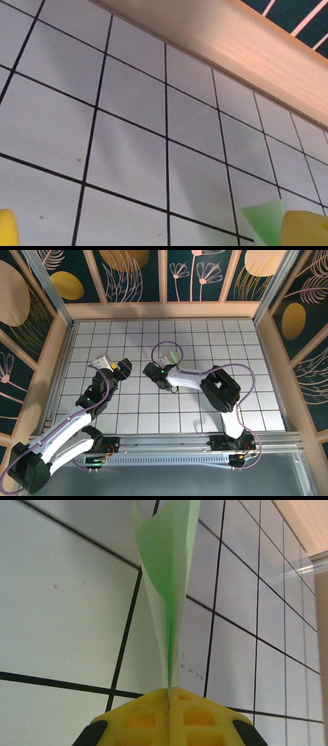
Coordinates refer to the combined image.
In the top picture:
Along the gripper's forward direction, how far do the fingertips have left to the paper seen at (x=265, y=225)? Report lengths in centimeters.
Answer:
About 26.1 cm
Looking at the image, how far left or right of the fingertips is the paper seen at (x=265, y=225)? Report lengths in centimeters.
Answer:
15.2 cm to the right
